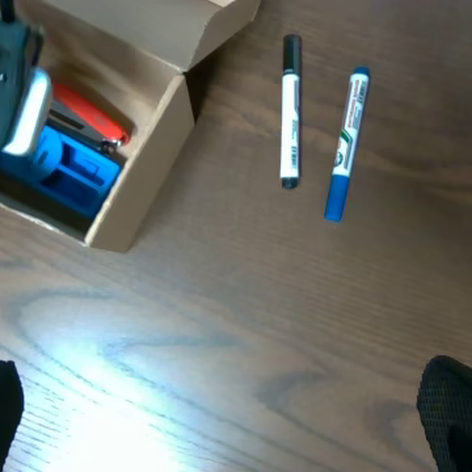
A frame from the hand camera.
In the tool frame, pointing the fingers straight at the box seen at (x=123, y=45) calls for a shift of 65 millimeters to the left and 68 millimeters up.
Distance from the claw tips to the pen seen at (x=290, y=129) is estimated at 307 millimeters.
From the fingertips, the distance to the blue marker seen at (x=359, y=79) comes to 349 millimeters.
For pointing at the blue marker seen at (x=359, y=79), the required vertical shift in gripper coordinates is up.
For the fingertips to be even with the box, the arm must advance 251 millimeters.
